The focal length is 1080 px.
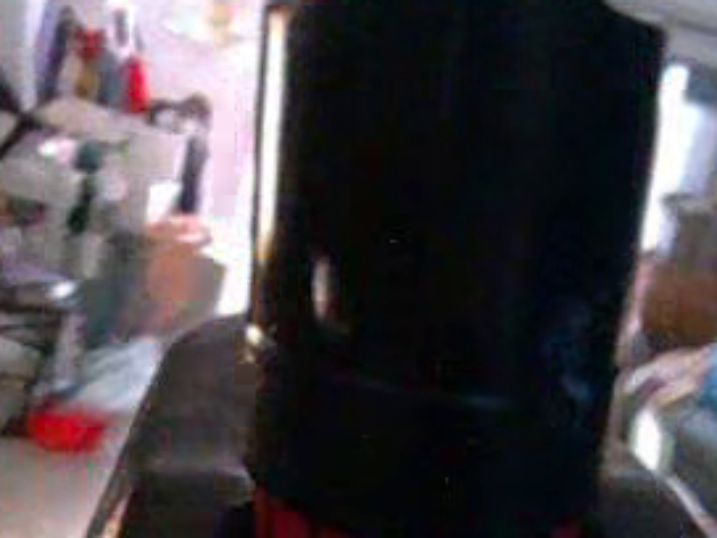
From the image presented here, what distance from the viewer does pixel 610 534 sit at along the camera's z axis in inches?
2.69

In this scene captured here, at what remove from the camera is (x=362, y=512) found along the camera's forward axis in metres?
0.058

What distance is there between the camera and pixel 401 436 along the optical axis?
2.23 inches

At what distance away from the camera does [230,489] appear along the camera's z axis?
0.225 feet

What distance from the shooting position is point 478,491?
0.188 feet

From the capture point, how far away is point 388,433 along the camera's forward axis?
5.7 centimetres

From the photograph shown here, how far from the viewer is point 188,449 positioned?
73 millimetres
